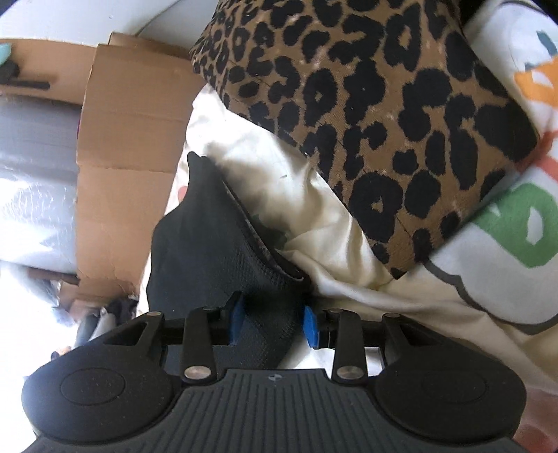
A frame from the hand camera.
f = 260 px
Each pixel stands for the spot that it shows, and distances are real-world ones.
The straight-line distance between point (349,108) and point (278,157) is 7.5 cm.
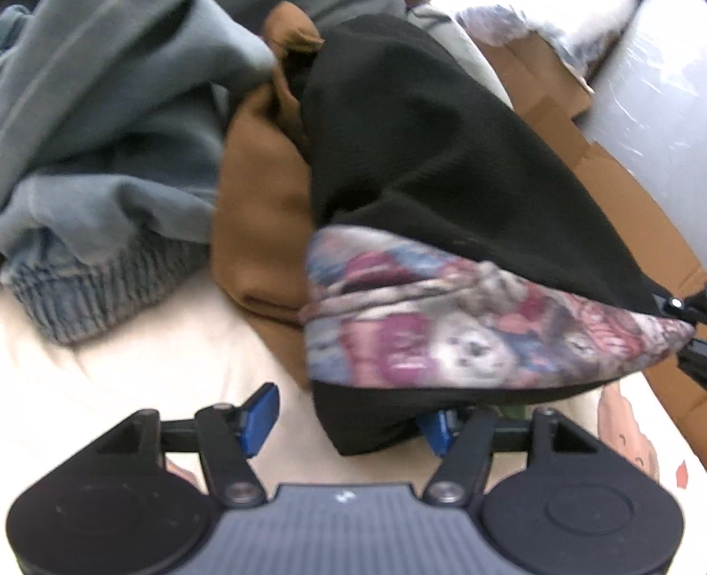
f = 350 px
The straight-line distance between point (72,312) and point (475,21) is 69.4 cm.
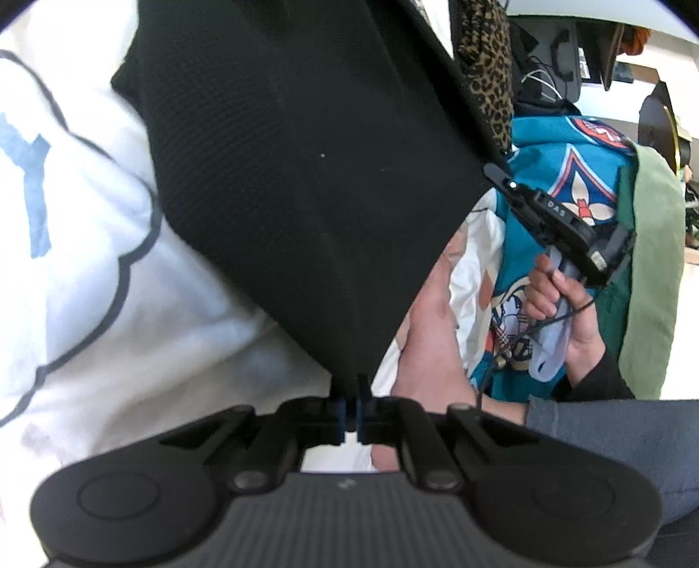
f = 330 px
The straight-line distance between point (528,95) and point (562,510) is 74.9 cm.
